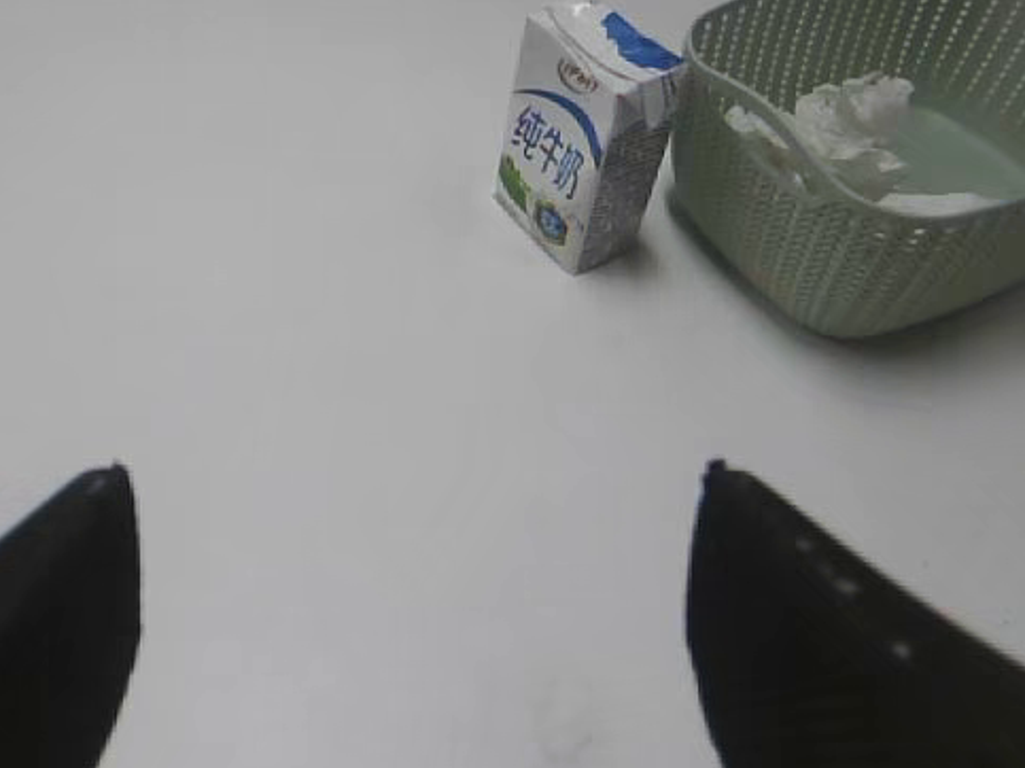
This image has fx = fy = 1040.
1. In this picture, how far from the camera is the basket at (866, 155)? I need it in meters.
I'd say 0.46 meters.
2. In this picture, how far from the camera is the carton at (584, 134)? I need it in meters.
I'd say 0.42 meters.
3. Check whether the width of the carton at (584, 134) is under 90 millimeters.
yes
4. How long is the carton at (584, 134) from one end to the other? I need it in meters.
I'd say 0.11 meters.
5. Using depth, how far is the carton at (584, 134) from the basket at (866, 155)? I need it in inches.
About 5 inches.
